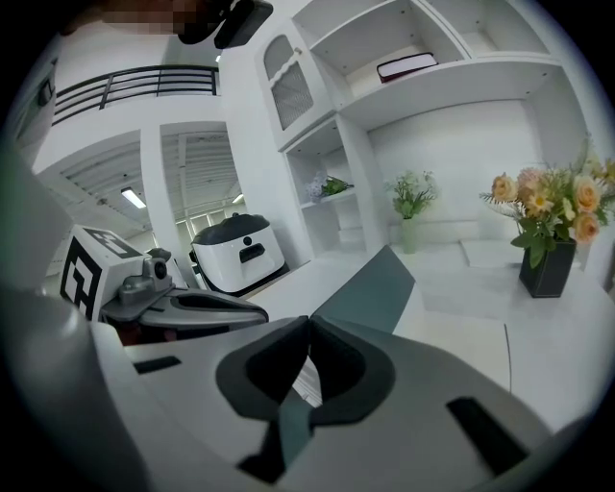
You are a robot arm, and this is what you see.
Of the spot at pixel [295, 168] and the spot at pixel [212, 286], the shallower in depth is the spot at pixel [295, 168].
Along the camera's viewing axis, the spot at pixel [182, 198] is 313 cm out.
The depth of the spot at pixel [423, 279] is 32 cm.
Measured from the camera, the closer of the spot at pixel [298, 231] and the spot at pixel [433, 242] is the spot at pixel [433, 242].
distance from the spot at pixel [433, 242] to the spot at pixel [298, 231] is roughly 84 cm
The depth at the spot at pixel [416, 301] is 27 cm.
